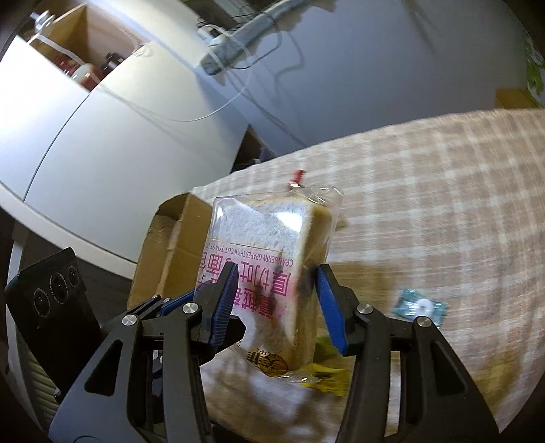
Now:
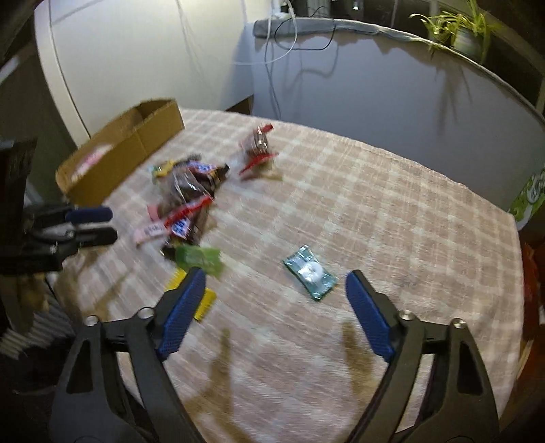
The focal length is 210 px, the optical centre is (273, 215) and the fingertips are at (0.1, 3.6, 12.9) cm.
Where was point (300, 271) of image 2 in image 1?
[411, 313]
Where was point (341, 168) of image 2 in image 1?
[393, 174]
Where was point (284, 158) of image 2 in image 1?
[335, 196]
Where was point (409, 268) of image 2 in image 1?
[501, 252]
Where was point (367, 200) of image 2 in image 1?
[436, 198]
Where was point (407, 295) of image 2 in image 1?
[507, 279]
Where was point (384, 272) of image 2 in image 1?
[482, 270]
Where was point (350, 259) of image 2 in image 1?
[449, 276]
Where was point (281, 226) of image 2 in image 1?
[373, 276]
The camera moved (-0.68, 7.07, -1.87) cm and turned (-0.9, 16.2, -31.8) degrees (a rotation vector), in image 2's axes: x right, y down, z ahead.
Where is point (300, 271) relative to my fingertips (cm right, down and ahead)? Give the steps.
Match in image 1: (411, 313)
Lens distortion: too large to triangulate
Depth: about 17.1 cm
Right of the camera = (x - centre x) * depth / focal length = (300 - 273) * 17.1 / 210 = 2.2 cm
Down from the camera = (y - centre y) * depth / focal length = (271 - 215) * 17.1 / 210 = 4.6 cm
From the fingertips = (right, down, depth) - fingertips = (2.2, 4.6, 17.1) - (0.1, 3.6, 12.9) = (2.1, 1.0, 4.2) cm
Is that point where the fingertips would close? no
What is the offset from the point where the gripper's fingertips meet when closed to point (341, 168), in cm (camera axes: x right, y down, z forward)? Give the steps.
Match in image 1: (393, 174)
Lens distortion: too large to triangulate
Depth: about 25.0 cm
Right of the camera: about 8.5 cm
Down from the camera: about -5.9 cm
From the fingertips = (right, down, depth) - fingertips = (8.5, -5.9, 25.0) - (0.1, 3.6, 12.9) = (8.4, -9.5, 12.1) cm
Is that point where the fingertips would close? no
